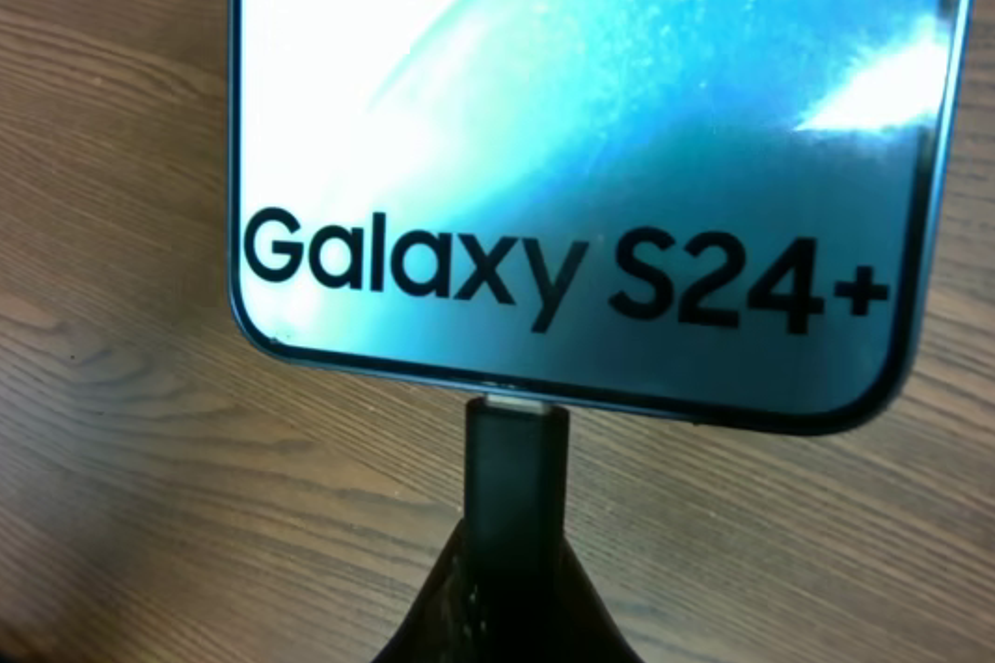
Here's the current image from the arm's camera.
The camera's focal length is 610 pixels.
fingertips to the phone:
right: 0.007 metres / up: 0.057 metres / back: 0.011 metres
